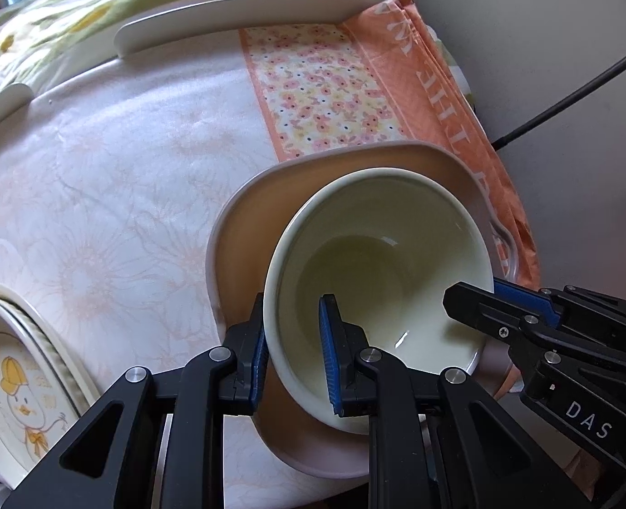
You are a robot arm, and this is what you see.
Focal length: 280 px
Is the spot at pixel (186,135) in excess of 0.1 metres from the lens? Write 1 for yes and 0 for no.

1

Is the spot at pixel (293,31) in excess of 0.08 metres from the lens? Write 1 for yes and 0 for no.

1

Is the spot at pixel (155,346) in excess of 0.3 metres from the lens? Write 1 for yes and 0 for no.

0

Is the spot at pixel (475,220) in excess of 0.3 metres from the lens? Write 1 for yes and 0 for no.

0

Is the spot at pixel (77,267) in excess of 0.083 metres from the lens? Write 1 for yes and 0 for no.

1

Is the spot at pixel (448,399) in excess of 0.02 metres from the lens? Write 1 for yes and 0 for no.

1

